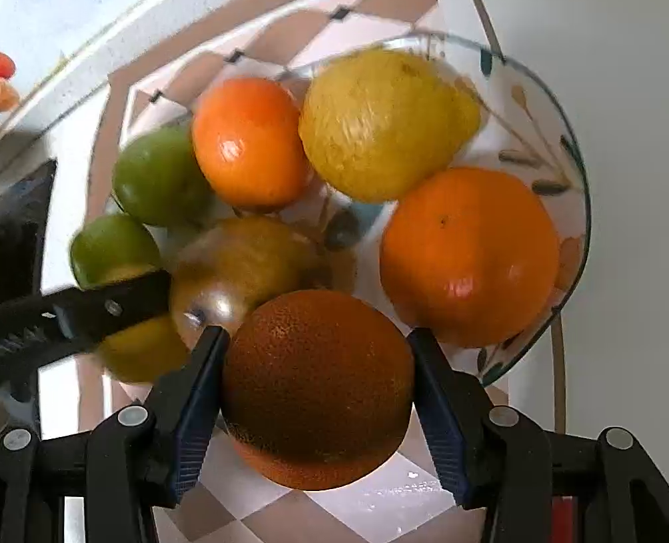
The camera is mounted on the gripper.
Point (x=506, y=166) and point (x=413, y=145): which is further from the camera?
Point (x=506, y=166).

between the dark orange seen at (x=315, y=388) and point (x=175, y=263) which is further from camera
Point (x=175, y=263).

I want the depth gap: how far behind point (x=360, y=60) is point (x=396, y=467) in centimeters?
3.8 cm.

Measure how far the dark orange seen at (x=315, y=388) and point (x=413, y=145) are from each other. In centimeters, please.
8.7 cm.

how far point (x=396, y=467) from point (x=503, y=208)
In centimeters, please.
12.3 cm.

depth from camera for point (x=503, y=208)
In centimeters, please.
11.4 cm.

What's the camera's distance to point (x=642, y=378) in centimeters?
13.0 cm.

